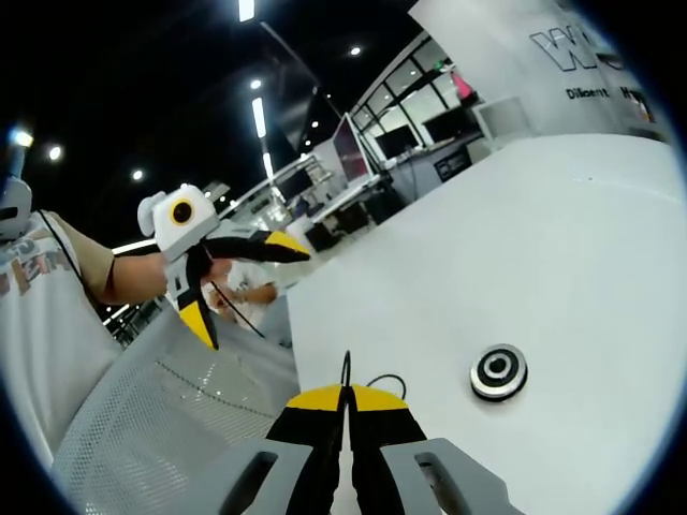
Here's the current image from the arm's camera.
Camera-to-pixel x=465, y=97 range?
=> In camera coordinates, pixel x=465, y=97 has a depth of 148 centimetres.
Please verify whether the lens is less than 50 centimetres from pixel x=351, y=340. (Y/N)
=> Y.
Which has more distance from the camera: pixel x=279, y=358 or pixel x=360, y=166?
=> Out of pixel x=360, y=166 and pixel x=279, y=358, the one further from the camera is pixel x=360, y=166.
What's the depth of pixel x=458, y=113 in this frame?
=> Pixel x=458, y=113 lies at roughly 197 centimetres from the camera.
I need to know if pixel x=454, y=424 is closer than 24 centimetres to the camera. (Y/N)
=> Y.
